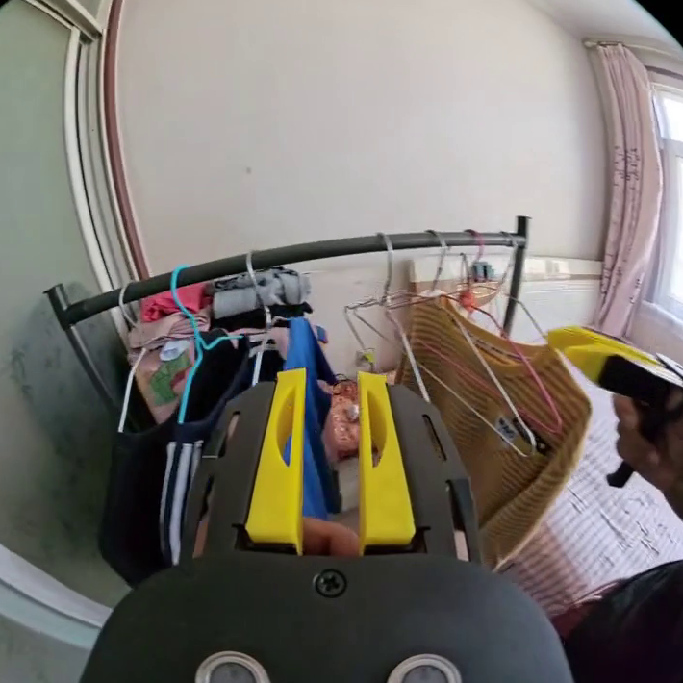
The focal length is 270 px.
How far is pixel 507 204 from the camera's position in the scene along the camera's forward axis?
1.723m

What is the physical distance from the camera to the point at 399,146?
136.4 centimetres

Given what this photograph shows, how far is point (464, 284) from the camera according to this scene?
179.5 centimetres

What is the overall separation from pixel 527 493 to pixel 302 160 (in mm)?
1704

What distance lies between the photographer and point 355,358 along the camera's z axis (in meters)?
1.877

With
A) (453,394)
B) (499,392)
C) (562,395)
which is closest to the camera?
(562,395)

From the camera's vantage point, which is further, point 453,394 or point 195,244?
point 195,244

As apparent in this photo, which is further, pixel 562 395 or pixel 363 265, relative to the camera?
pixel 363 265

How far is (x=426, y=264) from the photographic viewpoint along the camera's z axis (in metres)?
1.711

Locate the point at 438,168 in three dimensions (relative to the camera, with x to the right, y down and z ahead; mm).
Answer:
(615, -1093, 1484)

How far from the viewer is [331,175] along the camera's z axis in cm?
134.8

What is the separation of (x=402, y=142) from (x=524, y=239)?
1.183m

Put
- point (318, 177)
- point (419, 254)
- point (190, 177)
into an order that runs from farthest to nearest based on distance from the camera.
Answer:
point (419, 254) → point (318, 177) → point (190, 177)

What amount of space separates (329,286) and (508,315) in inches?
45.66

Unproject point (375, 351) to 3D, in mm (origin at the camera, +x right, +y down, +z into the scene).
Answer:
(239, 66, 1886)

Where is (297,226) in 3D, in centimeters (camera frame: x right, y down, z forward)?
(-23.1, -63.7, 142.3)

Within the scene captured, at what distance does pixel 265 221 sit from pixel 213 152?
0.475 m

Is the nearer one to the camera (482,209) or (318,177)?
(318,177)

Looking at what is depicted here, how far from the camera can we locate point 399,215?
1561mm

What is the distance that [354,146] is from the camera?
130.6 centimetres

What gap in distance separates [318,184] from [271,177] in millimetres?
253

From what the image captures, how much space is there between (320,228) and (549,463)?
147.0 centimetres

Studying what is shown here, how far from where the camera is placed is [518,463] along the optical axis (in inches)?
25.67
